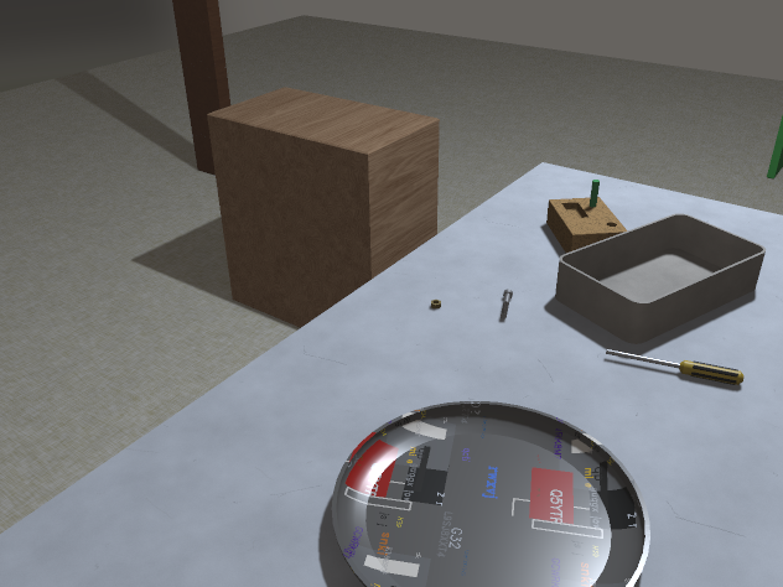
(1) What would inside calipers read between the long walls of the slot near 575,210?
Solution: 0.020 m
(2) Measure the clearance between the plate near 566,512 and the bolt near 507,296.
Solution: 0.148 m
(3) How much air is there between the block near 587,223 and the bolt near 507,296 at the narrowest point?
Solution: 0.108 m
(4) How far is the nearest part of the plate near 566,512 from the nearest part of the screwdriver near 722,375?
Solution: 0.120 m
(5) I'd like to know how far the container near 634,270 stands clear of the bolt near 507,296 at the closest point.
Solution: 0.043 m
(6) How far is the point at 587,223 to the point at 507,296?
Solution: 0.157 m
